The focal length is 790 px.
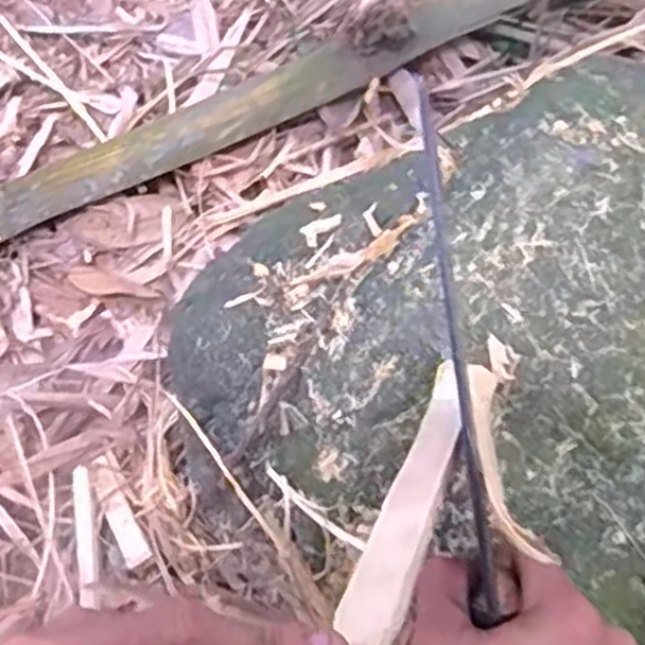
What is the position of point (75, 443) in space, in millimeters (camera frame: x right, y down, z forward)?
(-209, 103, 662)

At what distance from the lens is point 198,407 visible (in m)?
0.525

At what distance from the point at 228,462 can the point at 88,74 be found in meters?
0.677

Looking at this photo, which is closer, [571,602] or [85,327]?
[571,602]

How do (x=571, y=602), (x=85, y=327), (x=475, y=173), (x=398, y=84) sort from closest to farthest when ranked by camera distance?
1. (x=571, y=602)
2. (x=475, y=173)
3. (x=85, y=327)
4. (x=398, y=84)

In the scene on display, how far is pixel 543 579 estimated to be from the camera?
13.75 inches

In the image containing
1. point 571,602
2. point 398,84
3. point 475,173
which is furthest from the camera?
point 398,84

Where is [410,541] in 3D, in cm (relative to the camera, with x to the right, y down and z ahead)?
(3.0, 7.6, 29.0)

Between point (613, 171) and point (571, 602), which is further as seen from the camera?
point (613, 171)

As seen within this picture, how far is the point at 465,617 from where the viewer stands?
346 mm

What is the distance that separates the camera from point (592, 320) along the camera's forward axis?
16.85 inches

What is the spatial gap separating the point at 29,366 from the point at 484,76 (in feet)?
1.828

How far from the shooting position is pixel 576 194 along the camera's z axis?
0.450m

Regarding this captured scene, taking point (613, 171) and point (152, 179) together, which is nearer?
point (613, 171)

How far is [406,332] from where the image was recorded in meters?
0.444

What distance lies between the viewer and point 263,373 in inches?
19.40

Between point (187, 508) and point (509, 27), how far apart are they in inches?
26.62

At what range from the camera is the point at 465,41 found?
3.009ft

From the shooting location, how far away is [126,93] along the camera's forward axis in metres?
0.922

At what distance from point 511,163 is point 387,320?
0.120 m

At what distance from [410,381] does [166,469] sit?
0.706 ft

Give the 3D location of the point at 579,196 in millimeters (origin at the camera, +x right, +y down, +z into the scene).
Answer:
(142, -71, 450)

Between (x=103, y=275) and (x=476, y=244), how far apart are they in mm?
471
